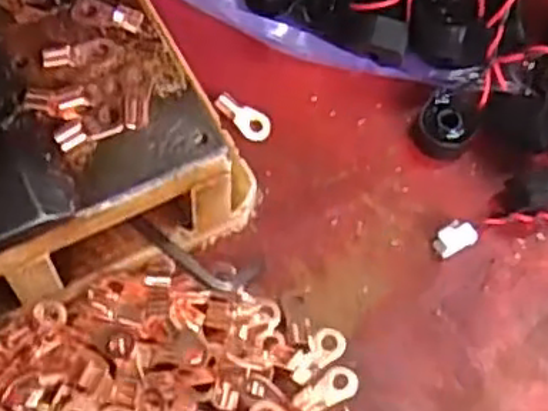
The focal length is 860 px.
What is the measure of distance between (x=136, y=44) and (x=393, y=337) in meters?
0.144

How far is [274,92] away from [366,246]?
81 millimetres

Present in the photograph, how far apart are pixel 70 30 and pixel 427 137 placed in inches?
5.98

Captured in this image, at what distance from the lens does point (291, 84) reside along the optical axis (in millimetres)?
375

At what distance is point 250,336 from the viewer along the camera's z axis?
32.1 centimetres

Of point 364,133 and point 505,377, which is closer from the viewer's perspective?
point 505,377

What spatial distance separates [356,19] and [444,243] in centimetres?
10.2

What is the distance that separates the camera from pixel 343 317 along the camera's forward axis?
12.88 inches

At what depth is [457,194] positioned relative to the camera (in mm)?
353

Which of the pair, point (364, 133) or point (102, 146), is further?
point (364, 133)

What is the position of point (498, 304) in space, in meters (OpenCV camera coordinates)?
(0.086, 0.038, 0.334)

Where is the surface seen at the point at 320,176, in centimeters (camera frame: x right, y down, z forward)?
(1.9, -1.2, 35.4)

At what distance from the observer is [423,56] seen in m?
0.378

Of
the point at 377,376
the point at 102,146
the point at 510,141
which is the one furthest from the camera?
the point at 510,141

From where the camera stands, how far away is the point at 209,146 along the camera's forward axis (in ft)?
0.943

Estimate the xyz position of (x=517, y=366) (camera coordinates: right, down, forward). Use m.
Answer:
(0.091, 0.060, 0.324)

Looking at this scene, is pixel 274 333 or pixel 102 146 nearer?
pixel 102 146

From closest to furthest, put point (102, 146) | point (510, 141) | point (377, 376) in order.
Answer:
point (102, 146), point (377, 376), point (510, 141)

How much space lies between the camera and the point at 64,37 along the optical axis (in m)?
0.301

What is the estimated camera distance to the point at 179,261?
1.058 ft

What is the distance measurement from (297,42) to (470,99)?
77 millimetres

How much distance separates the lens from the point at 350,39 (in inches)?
14.52
